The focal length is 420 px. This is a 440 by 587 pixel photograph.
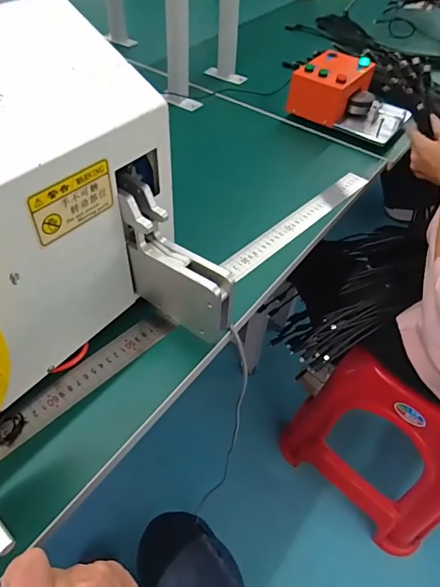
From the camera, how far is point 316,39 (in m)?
1.225

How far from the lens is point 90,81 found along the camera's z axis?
356 millimetres

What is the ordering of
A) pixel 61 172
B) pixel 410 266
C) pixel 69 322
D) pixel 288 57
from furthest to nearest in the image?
pixel 288 57
pixel 410 266
pixel 69 322
pixel 61 172

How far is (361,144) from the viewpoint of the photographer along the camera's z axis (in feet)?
2.668

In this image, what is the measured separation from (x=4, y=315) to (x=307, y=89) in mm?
703

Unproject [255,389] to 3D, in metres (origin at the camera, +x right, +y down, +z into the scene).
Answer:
(0.101, 0.276, 1.199)

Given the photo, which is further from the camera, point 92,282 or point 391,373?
point 391,373

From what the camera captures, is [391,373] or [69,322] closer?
[69,322]

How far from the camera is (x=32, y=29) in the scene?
352mm

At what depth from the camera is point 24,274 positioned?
346 millimetres

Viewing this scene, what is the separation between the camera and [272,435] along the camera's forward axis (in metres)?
1.180

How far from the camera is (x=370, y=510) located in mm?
997

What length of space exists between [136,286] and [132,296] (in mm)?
13

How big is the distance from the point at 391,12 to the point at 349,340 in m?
1.272

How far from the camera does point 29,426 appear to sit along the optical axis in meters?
0.417

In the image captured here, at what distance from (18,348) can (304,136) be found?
0.704m

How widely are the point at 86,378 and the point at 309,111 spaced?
2.194ft

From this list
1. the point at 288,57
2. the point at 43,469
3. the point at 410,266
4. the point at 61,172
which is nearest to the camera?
the point at 61,172

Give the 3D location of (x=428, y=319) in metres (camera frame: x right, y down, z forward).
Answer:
(0.330, 0.041, 0.662)

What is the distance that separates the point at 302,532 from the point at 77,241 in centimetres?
107.9

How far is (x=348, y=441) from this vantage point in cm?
117.1

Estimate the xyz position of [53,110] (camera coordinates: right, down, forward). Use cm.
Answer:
(-13.3, -14.6, 33.2)

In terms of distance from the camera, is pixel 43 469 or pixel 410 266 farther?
pixel 410 266
